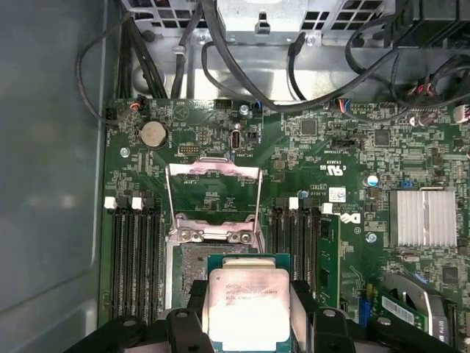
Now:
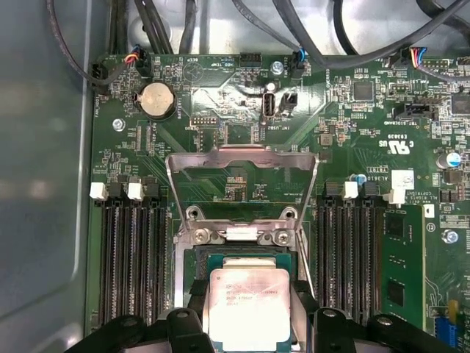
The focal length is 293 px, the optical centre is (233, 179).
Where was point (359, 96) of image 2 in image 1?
[305, 131]
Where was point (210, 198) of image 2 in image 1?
[193, 208]
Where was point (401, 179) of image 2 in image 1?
[336, 194]
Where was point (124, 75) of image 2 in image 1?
[129, 114]
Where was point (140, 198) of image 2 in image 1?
[141, 208]
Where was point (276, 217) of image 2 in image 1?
[241, 221]
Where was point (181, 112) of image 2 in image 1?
[171, 143]
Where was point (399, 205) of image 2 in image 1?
[327, 214]
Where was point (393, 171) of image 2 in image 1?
[330, 188]
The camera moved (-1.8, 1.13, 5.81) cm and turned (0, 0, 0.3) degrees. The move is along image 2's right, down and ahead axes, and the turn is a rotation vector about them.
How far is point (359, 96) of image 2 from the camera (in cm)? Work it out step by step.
Same point in image 1: (305, 131)
Lens distortion: small
Corrected for the turn = (305, 131) rotated by (0, 0, -0.3) degrees = (305, 131)
Parallax in x = 305 - 359 = -54 px
Pixels from centre = 305 - 233 = 72 px
Depth = (focal length * move right - pixels from centre * move ahead) / parallax = (293 * (-1.8) - 72 * 5.81) / (-54) = (-527.4 - 418.32) / (-54) = -945.72 / (-54) = 17.5 cm
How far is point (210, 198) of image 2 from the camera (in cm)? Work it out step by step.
Same point in image 1: (193, 208)
Lens distortion: small
Corrected for the turn = (193, 208) rotated by (0, 0, -0.3) degrees = (193, 208)
Parallax in x = 193 - 210 = -17 px
Pixels from centre = 193 - 233 = -40 px
Depth = (focal length * move right - pixels from centre * move ahead) / parallax = (293 * (-1.8) - (-40) * 5.81) / (-17) = (-527.4 - (-232.4)) / (-17) = -295 / (-17) = 17.4 cm
